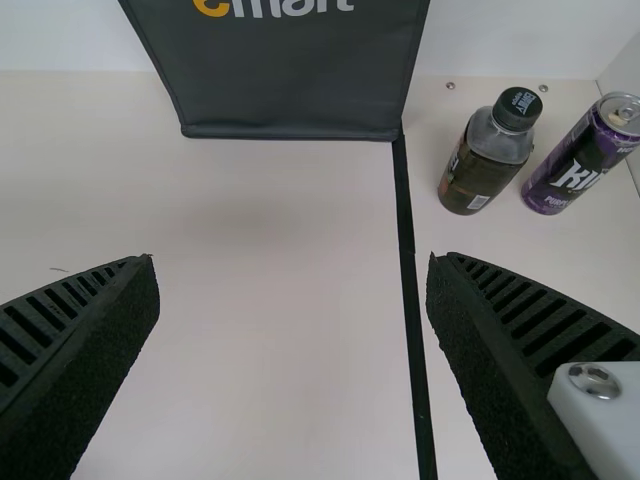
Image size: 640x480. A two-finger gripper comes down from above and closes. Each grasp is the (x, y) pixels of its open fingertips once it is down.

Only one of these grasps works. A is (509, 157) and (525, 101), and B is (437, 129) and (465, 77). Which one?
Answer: A

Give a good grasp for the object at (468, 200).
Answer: [[466, 110], [548, 143]]

